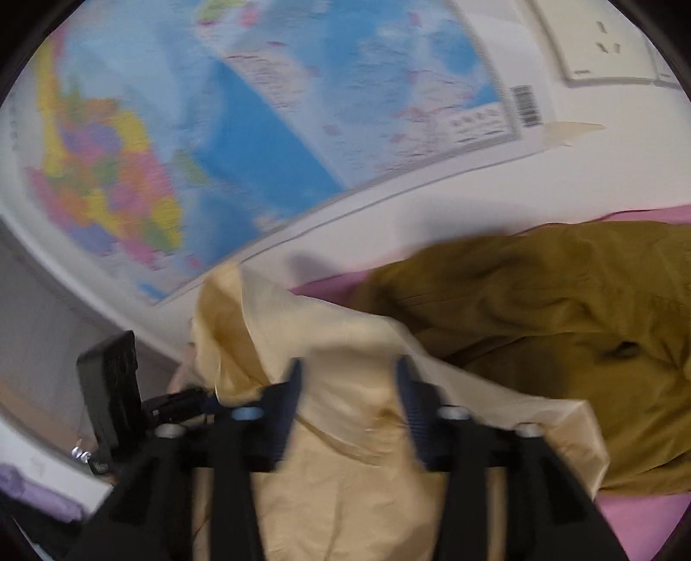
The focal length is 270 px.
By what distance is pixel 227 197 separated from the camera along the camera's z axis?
23.2 cm

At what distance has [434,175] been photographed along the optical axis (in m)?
0.17

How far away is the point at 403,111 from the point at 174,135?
20.0cm

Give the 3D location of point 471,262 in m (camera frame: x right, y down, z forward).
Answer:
(0.091, -0.023, 0.177)

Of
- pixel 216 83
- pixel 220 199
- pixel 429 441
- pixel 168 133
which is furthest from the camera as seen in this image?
pixel 220 199

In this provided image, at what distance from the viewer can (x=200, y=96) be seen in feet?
0.46

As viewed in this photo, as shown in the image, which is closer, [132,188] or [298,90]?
[298,90]

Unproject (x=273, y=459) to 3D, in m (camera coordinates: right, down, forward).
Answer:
(-0.020, 0.046, 0.061)

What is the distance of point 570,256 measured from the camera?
12.3 cm

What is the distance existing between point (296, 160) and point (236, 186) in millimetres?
71

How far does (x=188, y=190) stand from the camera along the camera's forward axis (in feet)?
0.76

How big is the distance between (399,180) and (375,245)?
7.5cm

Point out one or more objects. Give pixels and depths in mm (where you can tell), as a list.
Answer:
- large colourful paper world map (267, 129): 166 mm
- mustard-brown heavy garment (540, 310): 130 mm
- white plastic wall socket plate (604, 43)

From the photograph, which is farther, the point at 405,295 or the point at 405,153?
the point at 405,295

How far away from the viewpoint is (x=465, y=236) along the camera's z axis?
0.20 m

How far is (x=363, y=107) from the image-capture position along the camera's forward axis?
0.14 m

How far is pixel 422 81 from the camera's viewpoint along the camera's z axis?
0.12m

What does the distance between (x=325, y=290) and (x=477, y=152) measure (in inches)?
8.39
